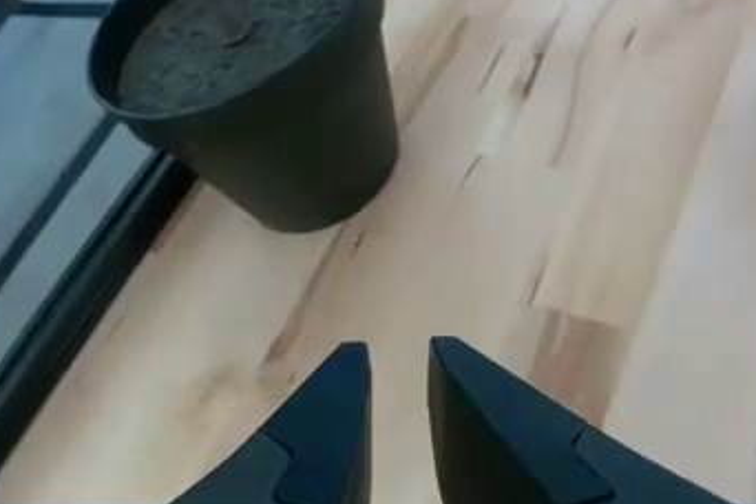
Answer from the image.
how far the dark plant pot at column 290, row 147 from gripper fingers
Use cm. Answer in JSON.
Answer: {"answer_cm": 17.3}
